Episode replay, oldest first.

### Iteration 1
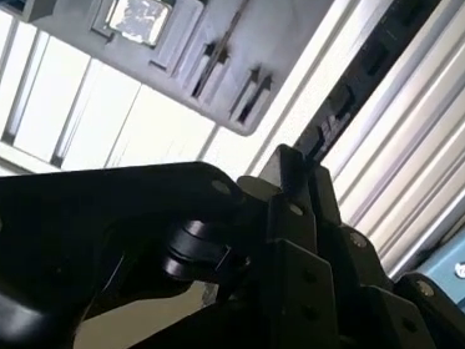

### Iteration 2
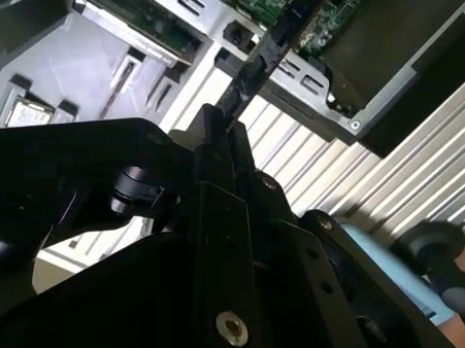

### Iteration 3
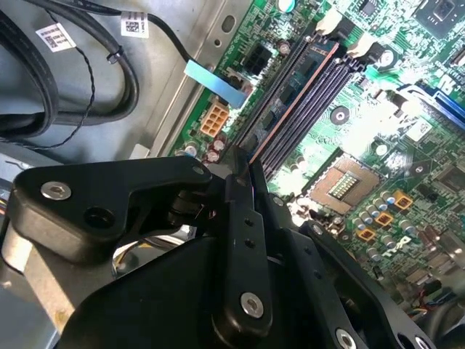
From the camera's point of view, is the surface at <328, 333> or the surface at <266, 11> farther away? Looks like the surface at <266, 11>.
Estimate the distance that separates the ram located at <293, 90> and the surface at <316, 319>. roughly 130 millimetres
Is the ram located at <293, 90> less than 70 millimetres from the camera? no
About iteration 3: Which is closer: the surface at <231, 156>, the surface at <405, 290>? The nearer one is the surface at <231, 156>.
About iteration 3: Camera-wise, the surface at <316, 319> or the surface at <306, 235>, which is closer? The surface at <316, 319> is the nearer one.
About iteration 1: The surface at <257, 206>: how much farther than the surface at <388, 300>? By about 26 millimetres.
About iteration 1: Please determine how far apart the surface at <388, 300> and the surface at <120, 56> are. Straight line: 306 millimetres.
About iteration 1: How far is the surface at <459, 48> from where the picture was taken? I'd estimate 339 millimetres.
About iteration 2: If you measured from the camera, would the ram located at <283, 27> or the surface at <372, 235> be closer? Should be the ram located at <283, 27>.
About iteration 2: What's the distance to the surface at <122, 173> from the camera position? The depth is 99 millimetres.
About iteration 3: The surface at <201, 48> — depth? That's 169 millimetres.
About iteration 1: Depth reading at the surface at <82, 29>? Approximately 351 millimetres.
